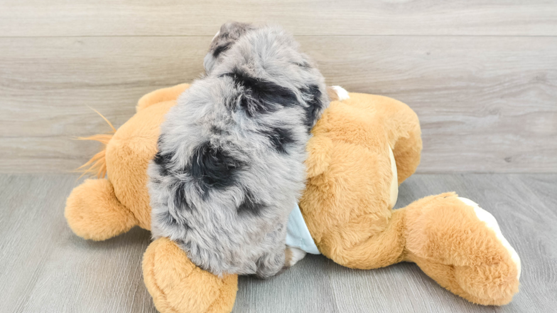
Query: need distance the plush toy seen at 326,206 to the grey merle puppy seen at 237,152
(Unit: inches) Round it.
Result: 5 in
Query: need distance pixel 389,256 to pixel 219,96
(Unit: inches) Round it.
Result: 10 in
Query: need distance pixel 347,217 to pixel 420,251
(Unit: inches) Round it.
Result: 4 in
